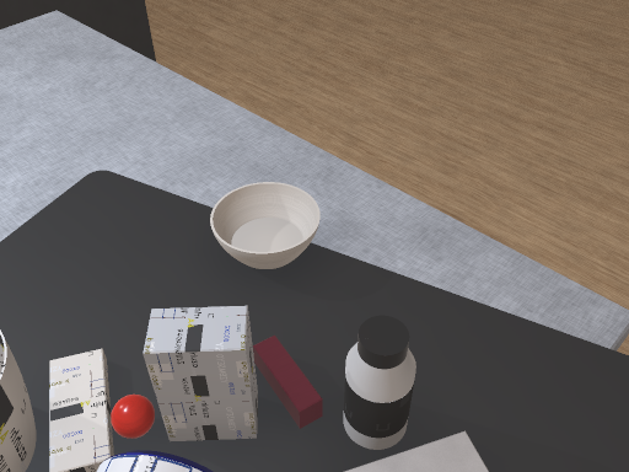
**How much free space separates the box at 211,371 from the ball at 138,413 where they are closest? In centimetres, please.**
0.9 centimeters

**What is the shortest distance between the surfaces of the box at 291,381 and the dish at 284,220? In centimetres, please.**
7.2 centimeters

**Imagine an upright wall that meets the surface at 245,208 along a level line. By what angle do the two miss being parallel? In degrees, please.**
28°

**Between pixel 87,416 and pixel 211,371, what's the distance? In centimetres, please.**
11.1 centimeters

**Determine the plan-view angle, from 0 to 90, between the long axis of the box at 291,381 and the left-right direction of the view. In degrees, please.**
58°

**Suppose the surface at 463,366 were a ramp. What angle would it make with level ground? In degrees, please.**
0°

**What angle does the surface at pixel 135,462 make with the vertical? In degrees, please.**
76°

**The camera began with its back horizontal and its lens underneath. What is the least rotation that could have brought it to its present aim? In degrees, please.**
48°

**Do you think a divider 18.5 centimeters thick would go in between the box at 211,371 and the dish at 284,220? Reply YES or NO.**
NO

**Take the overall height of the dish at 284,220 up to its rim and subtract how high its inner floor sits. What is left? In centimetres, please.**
2.9 centimeters

